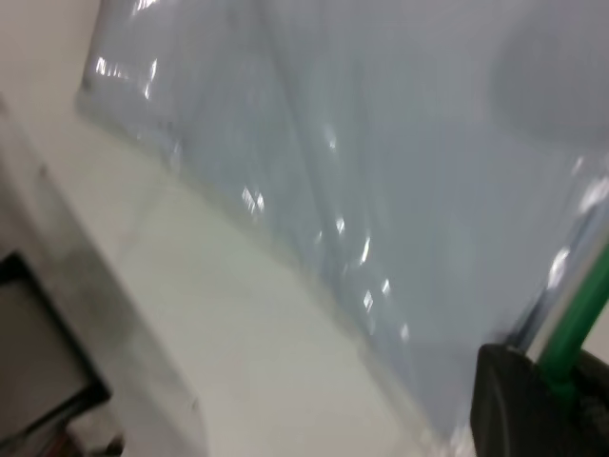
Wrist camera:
At what distance from the camera does point [520, 199] appear in centimetres? Answer in JSON.
Answer: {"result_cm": 21.0}
distance camera point [557, 154]
(in centimetres) Answer in JSON.
Answer: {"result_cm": 20.3}
Let me check the distance from point [400, 115] to point [67, 239]. (in centimetres) Answer in JSON.
Answer: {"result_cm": 30.2}
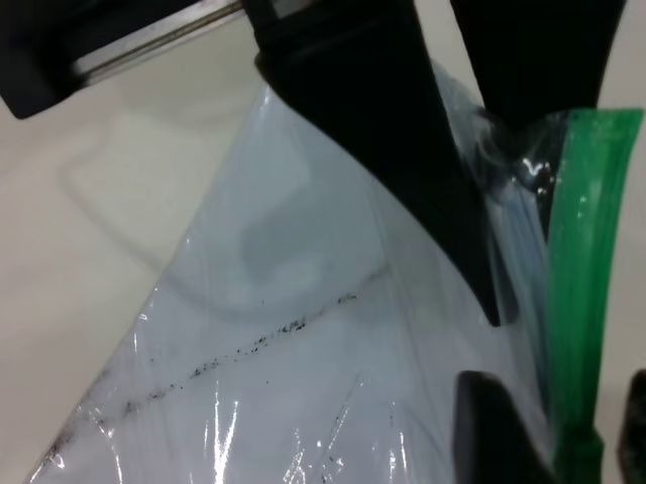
At what distance from the camera does point [209, 316] appear in centimetres? Answer in JSON.
Answer: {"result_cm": 28.6}
distance camera point [405, 374]
(in centimetres) Answer in JSON.
Answer: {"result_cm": 26.7}
Let me check the distance from point [209, 316] to point [315, 435]. (in centimetres) Answer in JSON.
Answer: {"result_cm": 7.3}
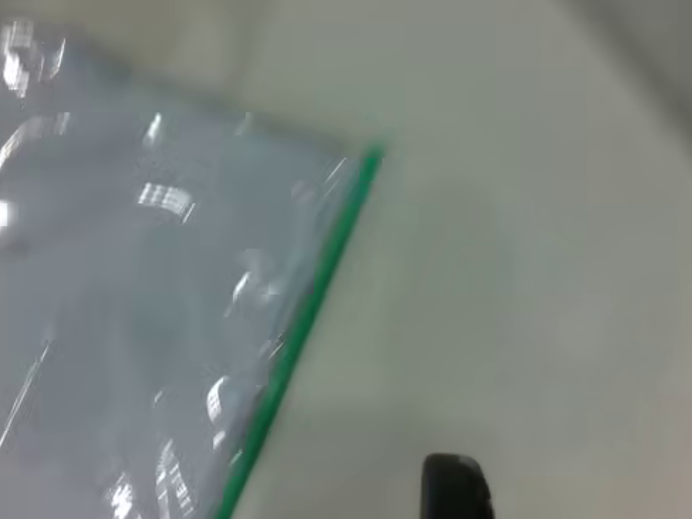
At what distance from the camera does point [461, 484] appear in centimetres? Answer in JSON.
Answer: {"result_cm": 11.4}
distance camera point [179, 516]
(in centimetres) Answer in JSON.
Answer: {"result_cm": 43.5}
Let me check the distance from point [84, 471] to point [31, 0]. (in centimetres) Answer in JSON.
Answer: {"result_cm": 25.2}
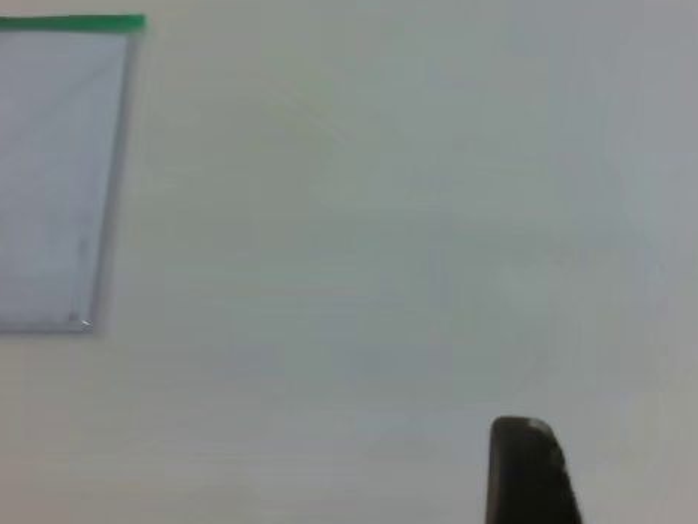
At what distance from the camera does point [674, 454] appear in centimetres? Answer in JSON.
Answer: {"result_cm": 49.0}
distance camera point [38, 412]
(in centimetres) Answer in JSON.
Answer: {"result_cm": 48.0}
Let me check the distance from point [27, 261] to point [38, 412]. (in centimetres) Answer in JSON.
Answer: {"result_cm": 9.2}
